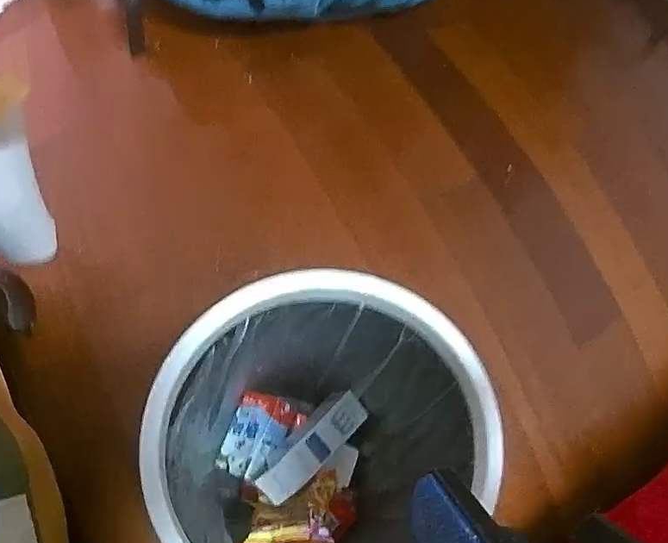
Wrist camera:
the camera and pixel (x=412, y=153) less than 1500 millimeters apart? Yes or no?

yes

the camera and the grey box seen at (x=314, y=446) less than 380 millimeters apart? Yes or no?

no

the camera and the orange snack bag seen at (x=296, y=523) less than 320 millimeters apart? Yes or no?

no

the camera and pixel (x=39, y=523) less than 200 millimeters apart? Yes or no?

no

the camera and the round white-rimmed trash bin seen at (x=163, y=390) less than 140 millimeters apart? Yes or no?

no

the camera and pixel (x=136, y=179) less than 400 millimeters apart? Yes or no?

no

